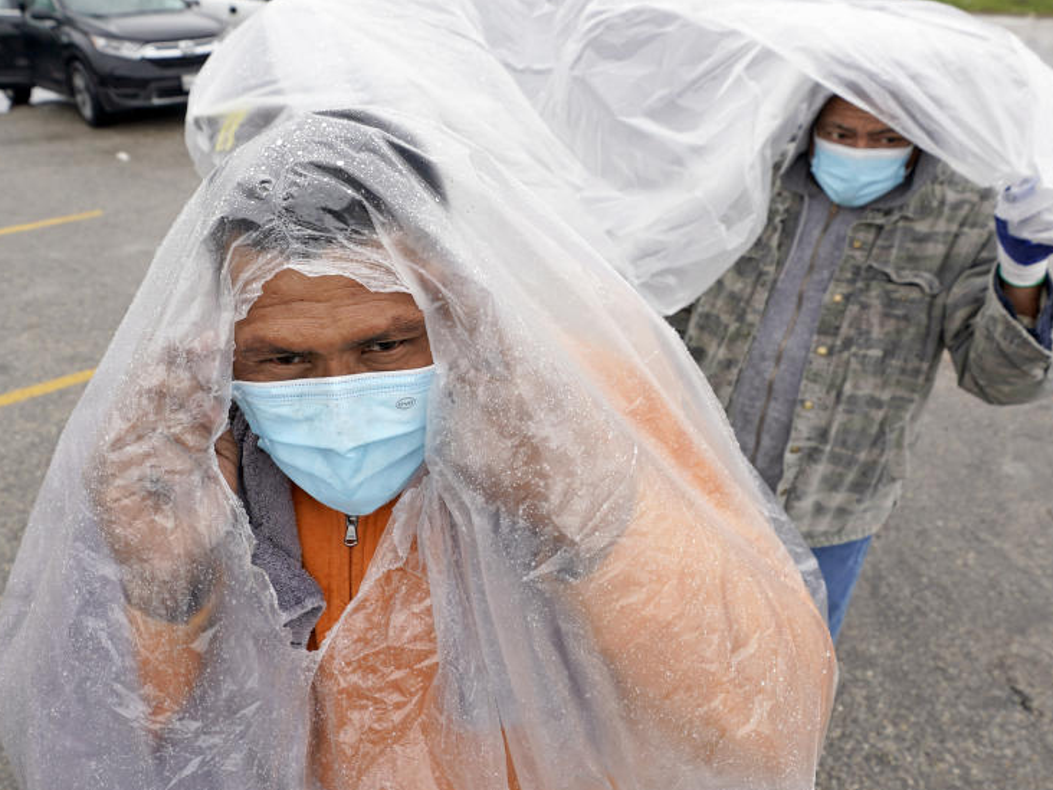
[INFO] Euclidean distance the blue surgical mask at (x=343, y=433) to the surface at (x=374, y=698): 21.9 centimeters
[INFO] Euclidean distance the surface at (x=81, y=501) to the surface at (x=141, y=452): 6.7 centimeters
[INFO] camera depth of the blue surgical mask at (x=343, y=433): 79.5 centimeters
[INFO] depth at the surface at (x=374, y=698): 77.5 centimeters
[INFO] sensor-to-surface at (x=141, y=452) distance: 75.0 centimeters
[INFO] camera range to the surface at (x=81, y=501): 76.1 centimeters
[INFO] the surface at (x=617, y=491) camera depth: 73.7 centimeters
